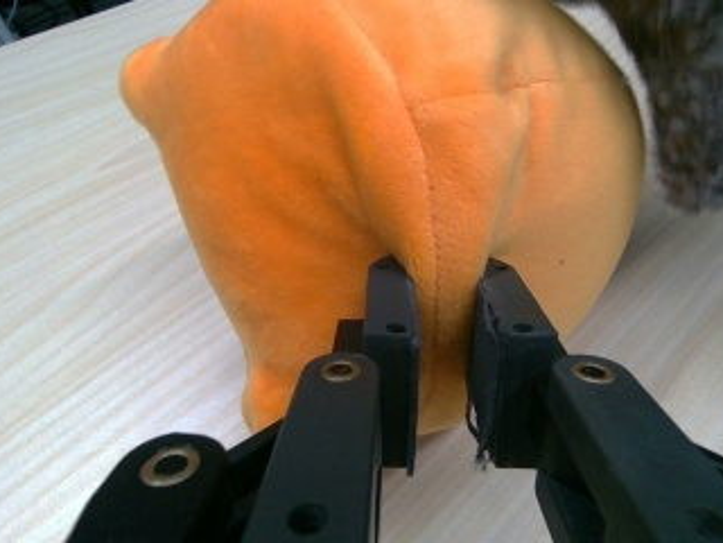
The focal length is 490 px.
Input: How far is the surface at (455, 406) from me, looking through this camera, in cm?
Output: About 10.9 cm.
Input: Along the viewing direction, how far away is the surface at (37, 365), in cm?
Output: About 18.2 cm.
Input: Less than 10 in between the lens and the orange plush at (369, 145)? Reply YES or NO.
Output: YES.
